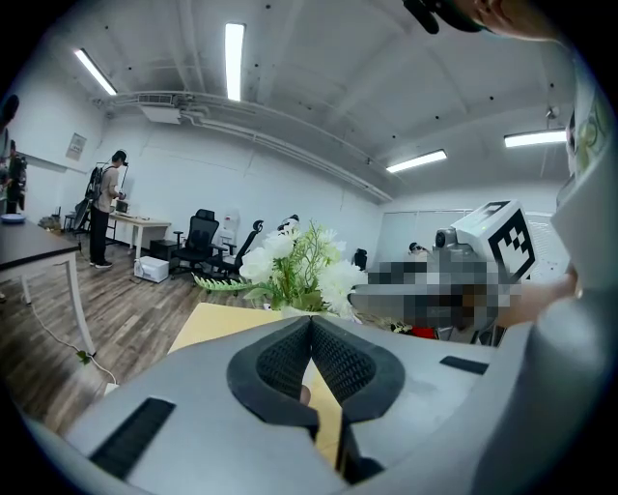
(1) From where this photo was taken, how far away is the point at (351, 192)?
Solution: 13.8 ft
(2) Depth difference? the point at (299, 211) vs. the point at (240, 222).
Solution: 1.7 ft
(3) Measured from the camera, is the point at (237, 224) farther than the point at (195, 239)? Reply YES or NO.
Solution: YES
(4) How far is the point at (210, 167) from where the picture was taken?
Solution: 8.9 ft
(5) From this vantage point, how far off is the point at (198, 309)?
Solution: 1.5 ft
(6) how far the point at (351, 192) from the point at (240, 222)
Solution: 10.5 ft
